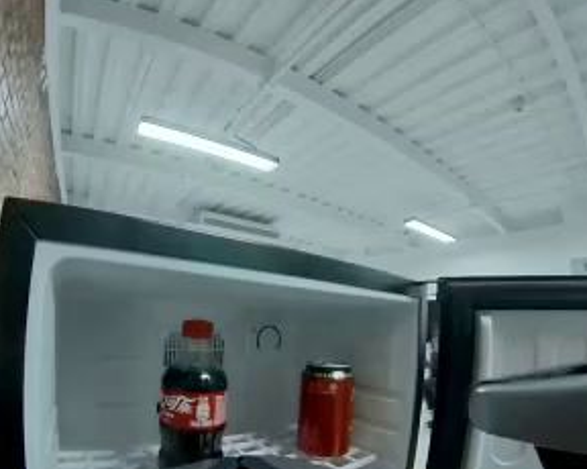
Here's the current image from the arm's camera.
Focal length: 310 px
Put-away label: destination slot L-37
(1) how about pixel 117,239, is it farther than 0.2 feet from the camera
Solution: yes
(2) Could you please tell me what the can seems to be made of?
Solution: Metal
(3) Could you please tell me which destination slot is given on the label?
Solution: L-37
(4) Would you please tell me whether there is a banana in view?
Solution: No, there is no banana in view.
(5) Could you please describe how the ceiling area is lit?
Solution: It is lit by bright, white, elongated light fixtures.
